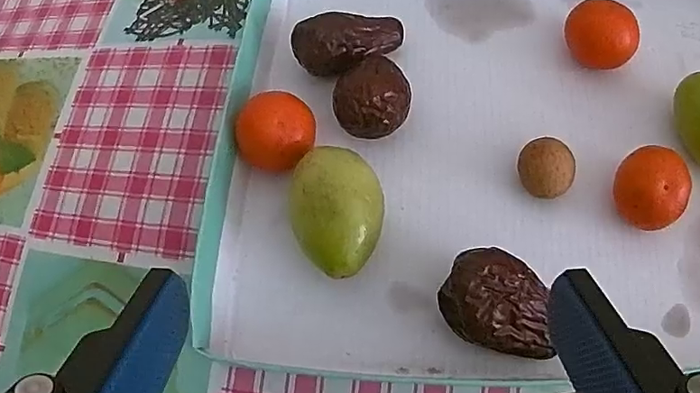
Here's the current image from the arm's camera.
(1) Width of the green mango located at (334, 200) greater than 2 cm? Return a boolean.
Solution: true
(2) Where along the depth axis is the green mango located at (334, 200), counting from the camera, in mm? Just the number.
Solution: 207
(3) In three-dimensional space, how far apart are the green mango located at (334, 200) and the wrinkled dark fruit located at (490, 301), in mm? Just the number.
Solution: 69
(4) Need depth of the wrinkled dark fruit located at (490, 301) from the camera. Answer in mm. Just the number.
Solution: 186
